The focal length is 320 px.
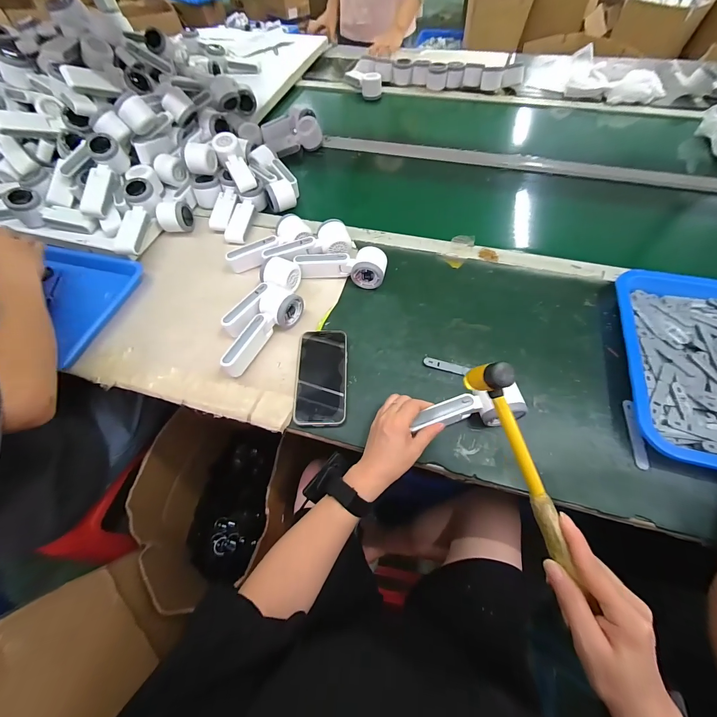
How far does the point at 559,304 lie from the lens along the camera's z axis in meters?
0.558

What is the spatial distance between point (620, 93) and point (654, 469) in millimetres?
1111

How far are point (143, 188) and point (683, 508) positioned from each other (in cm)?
104.0

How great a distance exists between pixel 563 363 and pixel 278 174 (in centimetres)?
71.4

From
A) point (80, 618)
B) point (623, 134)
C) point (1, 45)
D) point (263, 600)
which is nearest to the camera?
point (263, 600)

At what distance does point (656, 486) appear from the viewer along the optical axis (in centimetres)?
41.0

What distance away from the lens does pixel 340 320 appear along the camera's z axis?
568 millimetres

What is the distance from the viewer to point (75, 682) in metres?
0.505

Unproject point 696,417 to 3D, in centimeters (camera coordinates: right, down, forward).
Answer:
(45.8, 8.0, 43.0)

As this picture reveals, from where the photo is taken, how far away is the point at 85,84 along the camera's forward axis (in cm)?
70.3

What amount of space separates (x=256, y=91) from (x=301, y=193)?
17.10 inches

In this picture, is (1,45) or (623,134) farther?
(623,134)

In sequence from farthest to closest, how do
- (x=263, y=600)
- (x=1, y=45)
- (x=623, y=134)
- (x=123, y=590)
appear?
(x=623, y=134) → (x=1, y=45) → (x=123, y=590) → (x=263, y=600)

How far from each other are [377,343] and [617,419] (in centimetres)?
36.7

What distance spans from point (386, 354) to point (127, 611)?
2.267 feet

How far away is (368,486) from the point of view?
0.383 m

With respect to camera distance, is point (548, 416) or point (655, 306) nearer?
point (548, 416)

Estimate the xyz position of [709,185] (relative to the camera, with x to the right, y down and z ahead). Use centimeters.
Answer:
(85.4, -42.1, 77.4)

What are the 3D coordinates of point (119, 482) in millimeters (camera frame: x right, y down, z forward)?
(-557, 288, 742)

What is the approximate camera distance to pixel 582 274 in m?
0.601

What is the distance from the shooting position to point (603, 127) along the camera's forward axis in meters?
1.022

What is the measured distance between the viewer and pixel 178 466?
85.0 cm

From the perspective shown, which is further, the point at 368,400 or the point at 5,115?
the point at 5,115
